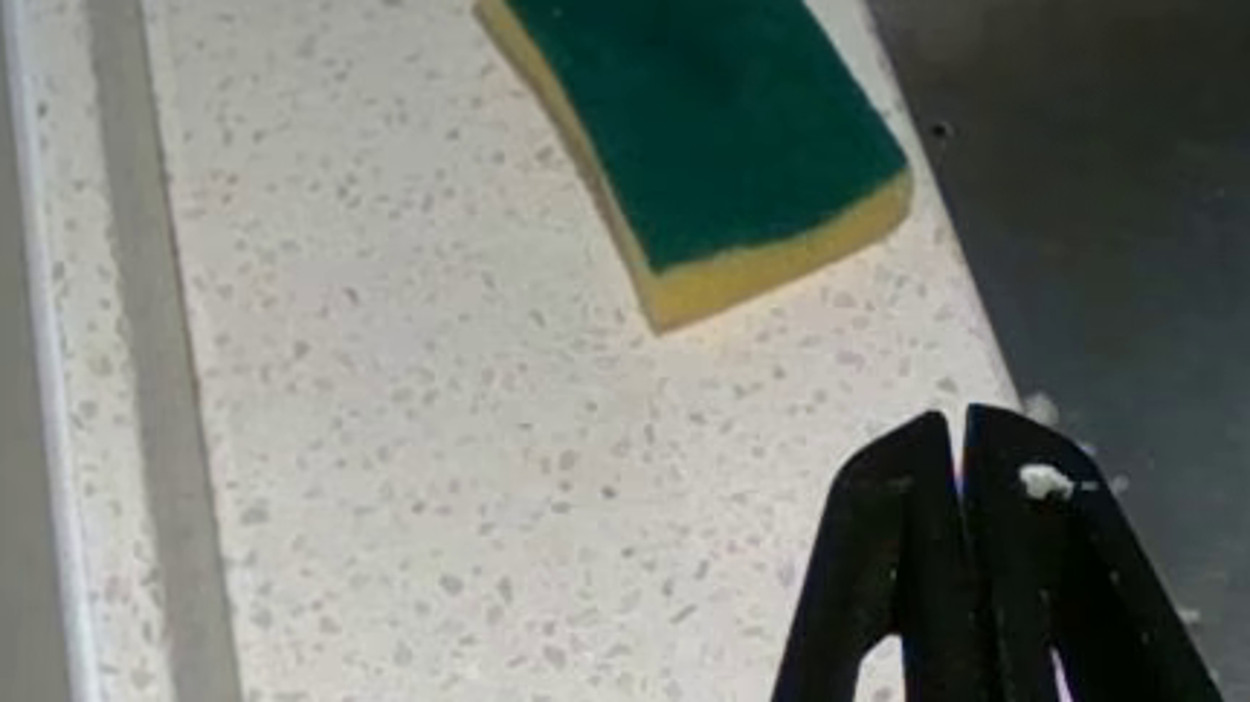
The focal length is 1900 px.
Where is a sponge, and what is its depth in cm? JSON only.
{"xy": [645, 13], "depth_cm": 39.7}
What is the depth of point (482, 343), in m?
0.392
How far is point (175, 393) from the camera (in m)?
0.372
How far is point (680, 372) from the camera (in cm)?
38.7
